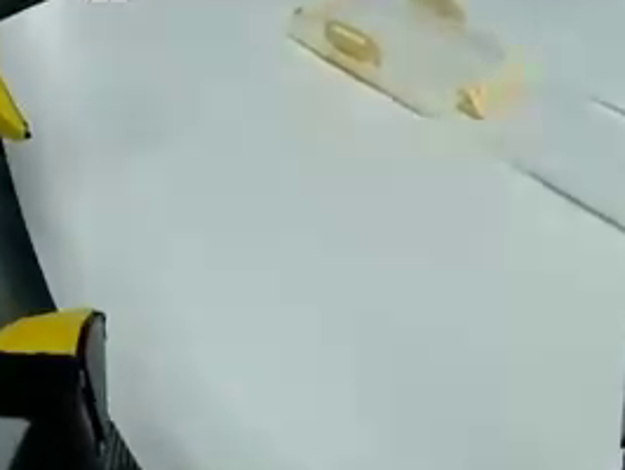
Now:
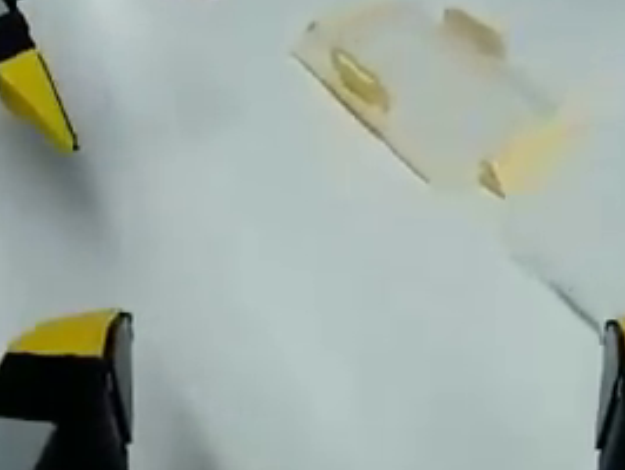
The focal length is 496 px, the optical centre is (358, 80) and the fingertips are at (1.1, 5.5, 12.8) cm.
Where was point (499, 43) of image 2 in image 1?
[458, 10]
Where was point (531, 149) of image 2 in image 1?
[496, 84]
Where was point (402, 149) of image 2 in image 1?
[394, 90]
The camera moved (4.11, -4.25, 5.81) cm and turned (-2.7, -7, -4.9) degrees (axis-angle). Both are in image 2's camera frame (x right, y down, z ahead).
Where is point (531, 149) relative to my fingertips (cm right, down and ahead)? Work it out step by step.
Match in image 1: (496, 84)
Lens distortion: small
Corrected for the turn = (496, 84) rotated by (2.7, 7, 4.9) degrees = (564, 75)
Disparity in y = 75 − 149 = -74 px
Pixels from centre = 75 − 80 = -5 px
Depth = (focal length × move down − pixels from centre × move ahead) ÷ disparity = (496 × (-4.25) − (-5) × 5.81) ÷ (-74) = (-2108 − (-29.05)) ÷ (-74) = -2078.95 ÷ (-74) = 28.1 cm
Right of the camera ≈ 10.3 cm
Down from the camera ≈ 4.1 cm
From the fingertips = (right, down, depth) − fingertips = (10.3, 4.1, 28.1) − (1.1, 5.5, 12.8) = (9.2, -1.4, 15.3) cm
Between the fingers? no
